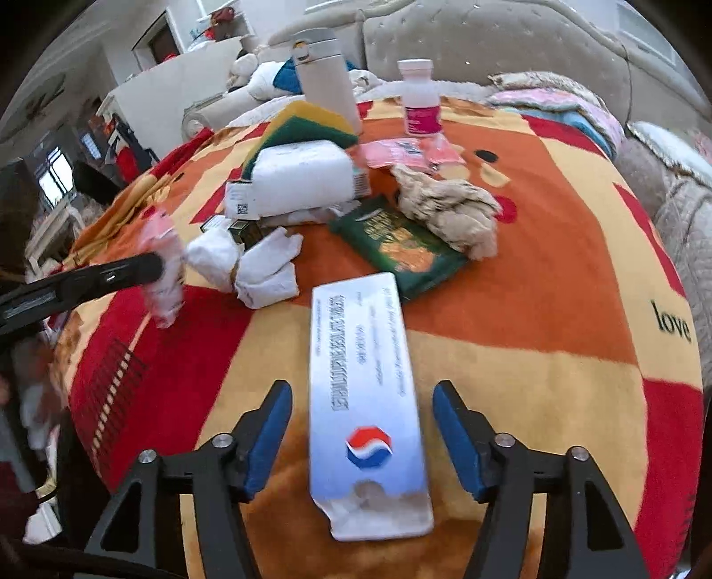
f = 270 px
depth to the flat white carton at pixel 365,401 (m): 0.112
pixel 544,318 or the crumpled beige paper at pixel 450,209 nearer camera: pixel 544,318
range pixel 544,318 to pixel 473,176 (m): 0.155
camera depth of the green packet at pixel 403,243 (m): 0.167
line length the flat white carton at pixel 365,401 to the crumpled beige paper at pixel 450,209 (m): 0.118
